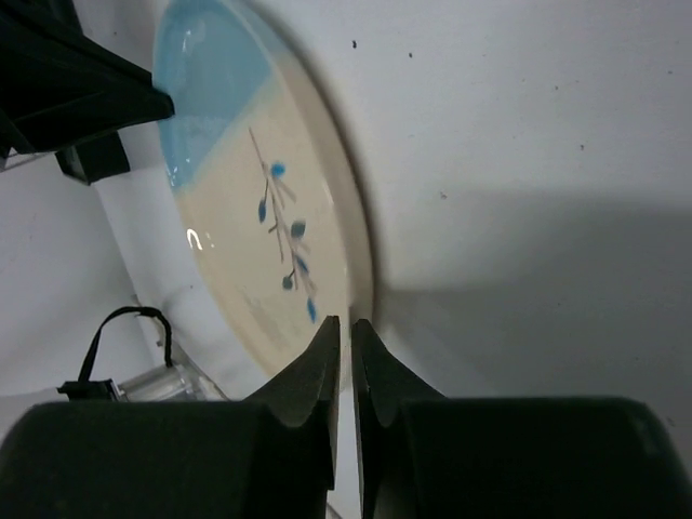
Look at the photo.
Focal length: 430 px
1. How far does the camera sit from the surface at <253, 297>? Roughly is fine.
253 millimeters
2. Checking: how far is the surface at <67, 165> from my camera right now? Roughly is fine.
513 millimeters
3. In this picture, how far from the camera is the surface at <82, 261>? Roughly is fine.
810 millimeters
